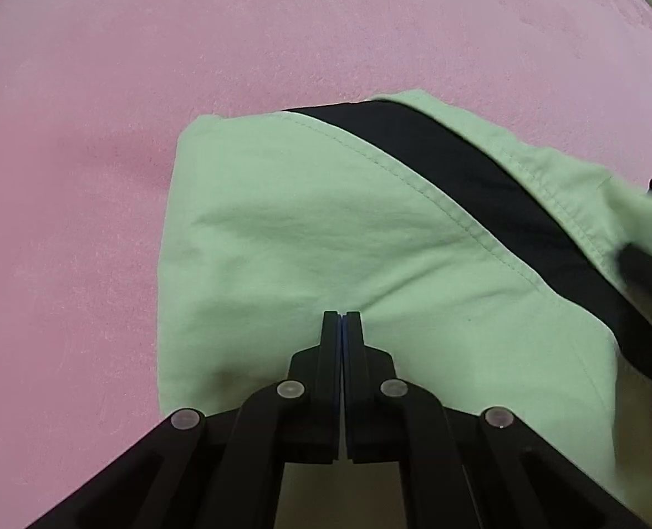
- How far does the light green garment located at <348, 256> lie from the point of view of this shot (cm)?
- 14.9 centimetres
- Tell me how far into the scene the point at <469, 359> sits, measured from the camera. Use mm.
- 146 millimetres
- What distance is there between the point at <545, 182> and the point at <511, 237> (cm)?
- 4.2 centimetres
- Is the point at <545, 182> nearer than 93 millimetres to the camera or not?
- nope
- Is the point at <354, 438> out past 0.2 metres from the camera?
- nope
